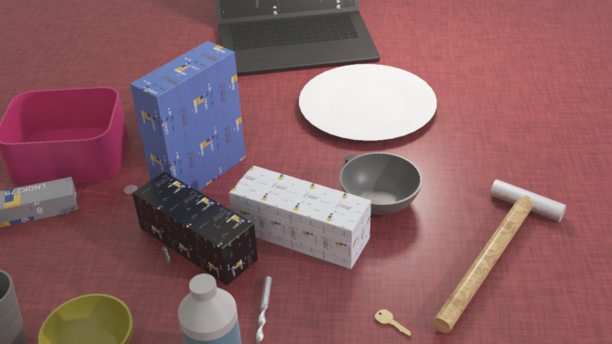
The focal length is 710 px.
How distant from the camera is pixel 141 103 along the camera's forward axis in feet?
3.373

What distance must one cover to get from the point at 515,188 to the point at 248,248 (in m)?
0.422

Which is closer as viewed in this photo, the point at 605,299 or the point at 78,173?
the point at 605,299

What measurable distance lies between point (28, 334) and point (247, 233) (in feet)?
1.035

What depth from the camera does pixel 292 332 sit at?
3.036 feet

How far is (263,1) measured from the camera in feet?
5.161

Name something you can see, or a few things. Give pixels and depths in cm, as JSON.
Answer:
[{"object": "box", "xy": [196, 227], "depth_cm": 97.7}, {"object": "bin", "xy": [63, 124], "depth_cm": 128.4}, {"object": "plate", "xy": [367, 102], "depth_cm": 132.9}]

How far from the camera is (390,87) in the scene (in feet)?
4.478

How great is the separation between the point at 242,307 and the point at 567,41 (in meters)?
0.946

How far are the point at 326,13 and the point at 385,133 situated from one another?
468mm

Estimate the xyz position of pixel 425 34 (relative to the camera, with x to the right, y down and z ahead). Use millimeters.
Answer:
(256, -296, 1532)

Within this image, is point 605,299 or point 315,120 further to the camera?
point 315,120

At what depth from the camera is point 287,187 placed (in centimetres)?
103.4

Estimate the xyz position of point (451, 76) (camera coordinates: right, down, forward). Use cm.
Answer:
(28.5, -18.8, 139.9)

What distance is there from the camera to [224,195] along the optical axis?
3.741 feet

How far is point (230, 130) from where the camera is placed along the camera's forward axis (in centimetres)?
115.2

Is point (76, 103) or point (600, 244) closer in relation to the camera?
point (600, 244)

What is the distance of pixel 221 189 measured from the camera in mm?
1152
